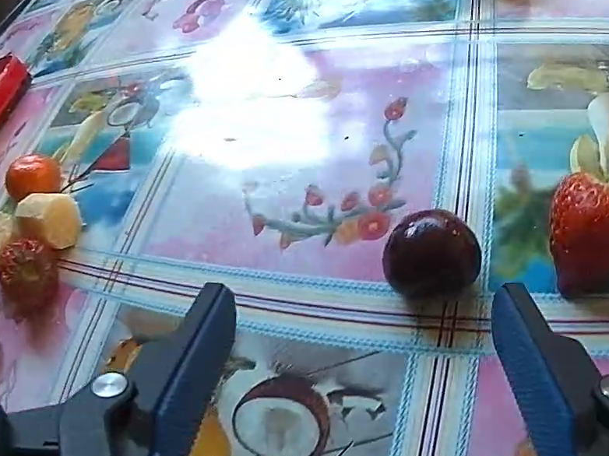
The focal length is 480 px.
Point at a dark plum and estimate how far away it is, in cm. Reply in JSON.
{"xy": [431, 254], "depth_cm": 13.8}
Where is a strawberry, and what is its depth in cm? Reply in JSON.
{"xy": [594, 230], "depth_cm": 12.5}
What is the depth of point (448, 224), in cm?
14.1
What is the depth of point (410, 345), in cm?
14.2
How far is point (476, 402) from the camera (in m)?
0.125
